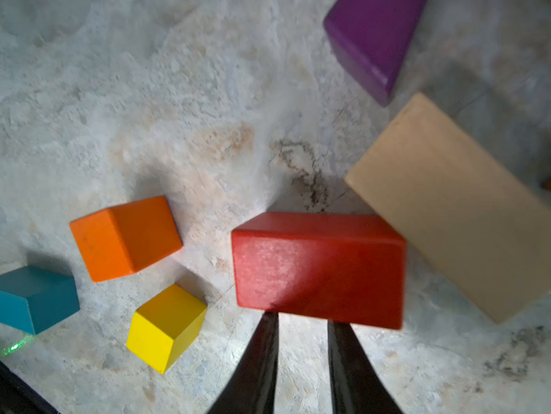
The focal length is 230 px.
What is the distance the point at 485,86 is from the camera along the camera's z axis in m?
0.071

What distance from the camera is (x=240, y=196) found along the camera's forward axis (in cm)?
11.1

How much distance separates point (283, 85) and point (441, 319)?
0.111m

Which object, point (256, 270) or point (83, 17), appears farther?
point (83, 17)

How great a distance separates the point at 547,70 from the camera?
65 mm

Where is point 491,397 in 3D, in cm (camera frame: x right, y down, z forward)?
(9.1, 7.5, 8.9)

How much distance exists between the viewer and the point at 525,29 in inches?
2.57

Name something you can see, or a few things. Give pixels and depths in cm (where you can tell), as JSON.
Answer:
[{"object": "beige cuboid", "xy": [464, 207]}, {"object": "red cuboid", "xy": [316, 267], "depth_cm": 7.6}, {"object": "purple wedge", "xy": [370, 39], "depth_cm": 6.2}]

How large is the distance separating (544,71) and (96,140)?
194mm

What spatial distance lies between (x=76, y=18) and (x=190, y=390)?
0.197m

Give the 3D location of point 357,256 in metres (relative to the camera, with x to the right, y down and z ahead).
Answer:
(0.026, 0.014, 0.070)

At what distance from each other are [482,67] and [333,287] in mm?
85

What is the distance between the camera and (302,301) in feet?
0.262

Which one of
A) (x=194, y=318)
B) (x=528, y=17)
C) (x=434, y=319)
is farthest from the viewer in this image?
(x=194, y=318)

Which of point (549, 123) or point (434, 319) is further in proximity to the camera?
point (434, 319)

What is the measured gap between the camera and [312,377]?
11.5cm

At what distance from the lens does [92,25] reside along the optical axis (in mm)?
123

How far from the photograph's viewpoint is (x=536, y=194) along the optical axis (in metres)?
0.070
